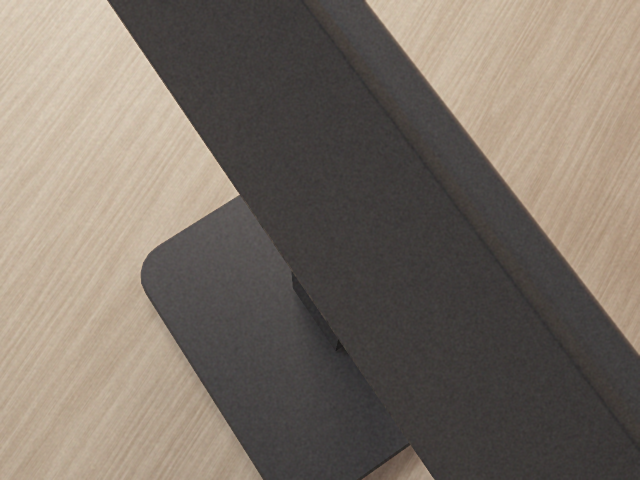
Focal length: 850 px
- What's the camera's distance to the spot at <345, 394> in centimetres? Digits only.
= 59.4
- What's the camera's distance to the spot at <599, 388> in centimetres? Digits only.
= 15.9
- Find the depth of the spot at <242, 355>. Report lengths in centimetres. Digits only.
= 60.0
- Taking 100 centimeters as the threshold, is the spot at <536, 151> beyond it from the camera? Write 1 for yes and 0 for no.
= 0
